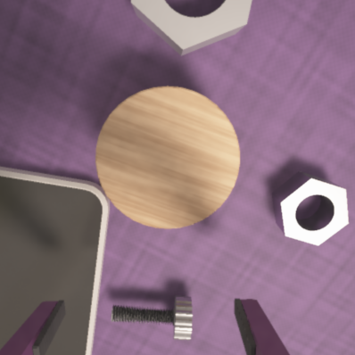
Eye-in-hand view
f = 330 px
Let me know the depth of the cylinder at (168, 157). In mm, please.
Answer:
About 109 mm.
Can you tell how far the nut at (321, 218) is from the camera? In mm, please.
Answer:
144 mm from the camera.
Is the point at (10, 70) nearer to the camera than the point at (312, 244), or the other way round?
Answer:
The point at (10, 70) is the nearer one.
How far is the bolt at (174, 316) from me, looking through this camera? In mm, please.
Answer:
Maybe 148 mm.
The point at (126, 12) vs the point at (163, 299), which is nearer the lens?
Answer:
I'd say the point at (126, 12).
